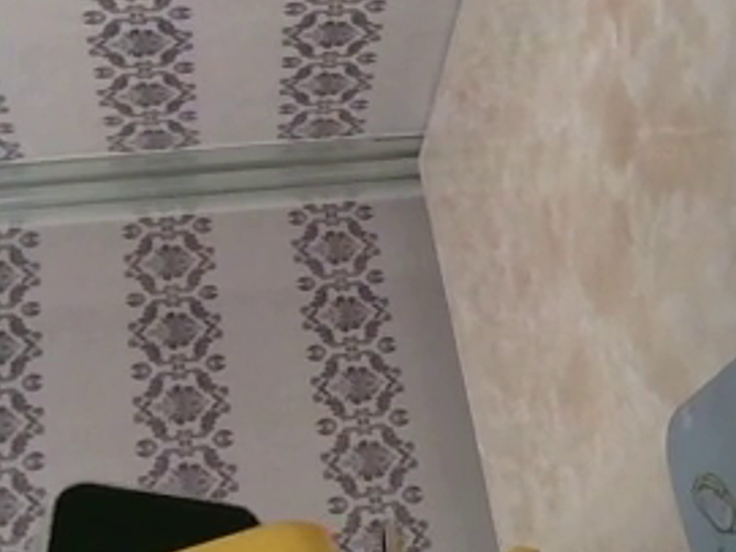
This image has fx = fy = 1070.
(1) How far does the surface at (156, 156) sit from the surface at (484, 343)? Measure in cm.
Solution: 32.1 cm.
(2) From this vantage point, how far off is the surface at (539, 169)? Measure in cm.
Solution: 56.2 cm.
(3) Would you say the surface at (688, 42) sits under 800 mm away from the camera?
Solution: Yep.
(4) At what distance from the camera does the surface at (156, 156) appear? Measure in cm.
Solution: 85.7 cm.
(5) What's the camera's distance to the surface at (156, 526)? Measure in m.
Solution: 0.208 m.
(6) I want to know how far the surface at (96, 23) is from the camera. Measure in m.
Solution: 0.710 m.
